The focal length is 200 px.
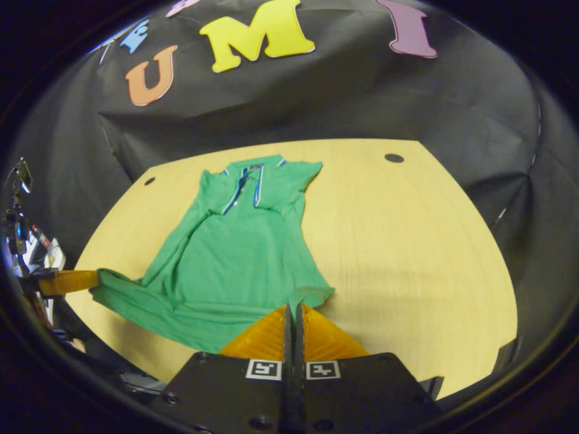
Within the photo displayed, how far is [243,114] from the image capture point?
59.0 centimetres

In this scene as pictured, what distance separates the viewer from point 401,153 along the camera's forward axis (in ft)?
1.575

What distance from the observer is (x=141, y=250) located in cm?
35.5

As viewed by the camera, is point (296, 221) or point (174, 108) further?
point (174, 108)

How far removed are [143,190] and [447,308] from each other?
90.7cm

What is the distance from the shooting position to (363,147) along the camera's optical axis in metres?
0.529

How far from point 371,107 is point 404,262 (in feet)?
1.730

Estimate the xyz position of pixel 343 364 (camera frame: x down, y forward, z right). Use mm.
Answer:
(70, 58, 22)

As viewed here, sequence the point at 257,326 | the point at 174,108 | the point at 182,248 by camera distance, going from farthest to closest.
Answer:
the point at 174,108, the point at 182,248, the point at 257,326

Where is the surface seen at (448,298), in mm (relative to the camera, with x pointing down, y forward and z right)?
(132, 195, 230)

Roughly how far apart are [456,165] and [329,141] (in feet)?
1.444

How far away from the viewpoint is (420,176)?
0.395 m

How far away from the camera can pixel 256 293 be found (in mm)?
256

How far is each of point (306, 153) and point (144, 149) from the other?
828mm

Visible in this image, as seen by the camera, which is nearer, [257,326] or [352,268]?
[257,326]

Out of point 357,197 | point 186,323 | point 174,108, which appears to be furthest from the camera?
point 174,108

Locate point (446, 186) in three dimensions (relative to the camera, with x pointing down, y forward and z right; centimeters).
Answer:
(-8.6, 35.3, 36.9)

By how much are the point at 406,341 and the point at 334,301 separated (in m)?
0.122

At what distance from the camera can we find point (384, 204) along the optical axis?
0.348m

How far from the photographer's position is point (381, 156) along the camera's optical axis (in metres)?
0.477

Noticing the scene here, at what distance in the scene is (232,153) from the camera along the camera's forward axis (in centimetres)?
64.5

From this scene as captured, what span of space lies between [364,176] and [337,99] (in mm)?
313

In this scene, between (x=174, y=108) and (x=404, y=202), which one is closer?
(x=404, y=202)
